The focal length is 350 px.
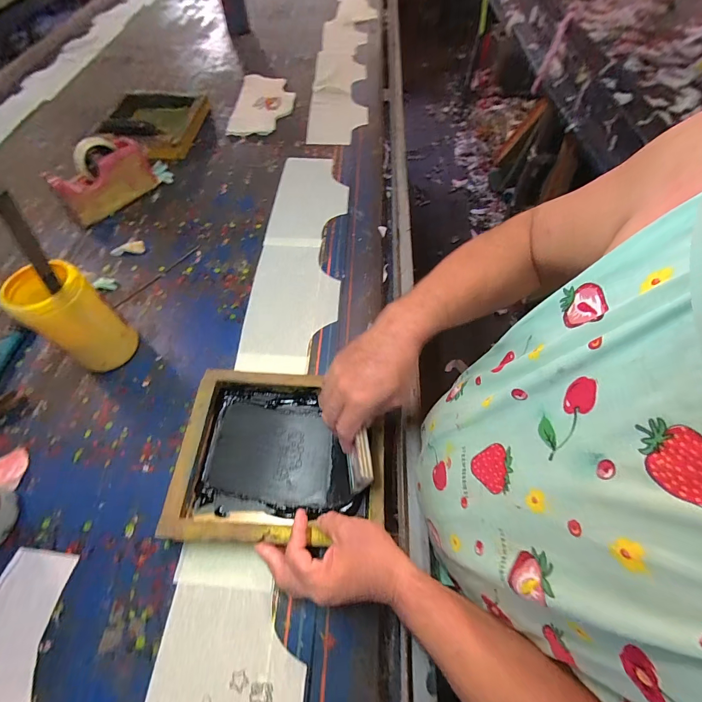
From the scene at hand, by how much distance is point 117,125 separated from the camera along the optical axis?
2.704ft

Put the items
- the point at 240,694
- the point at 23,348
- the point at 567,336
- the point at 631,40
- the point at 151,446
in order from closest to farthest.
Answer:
1. the point at 567,336
2. the point at 240,694
3. the point at 151,446
4. the point at 23,348
5. the point at 631,40

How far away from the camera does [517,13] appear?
5.270 feet

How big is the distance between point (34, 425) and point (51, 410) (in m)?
0.03

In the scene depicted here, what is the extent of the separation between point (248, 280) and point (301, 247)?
129 mm

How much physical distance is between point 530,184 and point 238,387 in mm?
1724

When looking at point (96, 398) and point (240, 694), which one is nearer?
point (240, 694)

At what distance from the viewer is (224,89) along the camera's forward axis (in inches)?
41.63

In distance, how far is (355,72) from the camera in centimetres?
114.7

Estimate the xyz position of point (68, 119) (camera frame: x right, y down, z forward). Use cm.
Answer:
(-98.0, -80.1, 121.3)

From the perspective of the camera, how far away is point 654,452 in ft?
0.68

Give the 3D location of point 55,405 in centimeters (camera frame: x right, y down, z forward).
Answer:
(-46.2, 8.6, 54.8)

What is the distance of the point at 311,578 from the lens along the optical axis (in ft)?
1.17

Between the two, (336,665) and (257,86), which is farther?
(257,86)

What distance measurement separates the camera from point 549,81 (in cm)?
131.0

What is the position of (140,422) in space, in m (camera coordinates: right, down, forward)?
(-0.318, 0.108, 0.529)

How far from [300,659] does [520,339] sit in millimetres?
424

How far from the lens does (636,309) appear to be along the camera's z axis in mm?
234

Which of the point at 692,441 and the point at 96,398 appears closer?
the point at 692,441

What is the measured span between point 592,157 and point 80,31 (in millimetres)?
1976

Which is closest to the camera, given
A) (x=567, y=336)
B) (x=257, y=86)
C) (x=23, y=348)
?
(x=567, y=336)

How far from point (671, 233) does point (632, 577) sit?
21.5cm

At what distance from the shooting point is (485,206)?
210.1 centimetres
